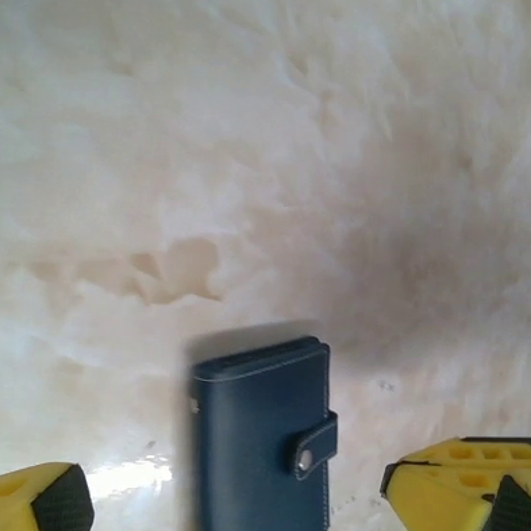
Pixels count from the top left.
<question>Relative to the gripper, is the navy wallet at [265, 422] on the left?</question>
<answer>yes</answer>
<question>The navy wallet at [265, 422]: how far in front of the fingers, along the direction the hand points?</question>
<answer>120 millimetres</answer>
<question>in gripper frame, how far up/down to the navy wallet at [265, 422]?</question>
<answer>down by 82 millimetres</answer>
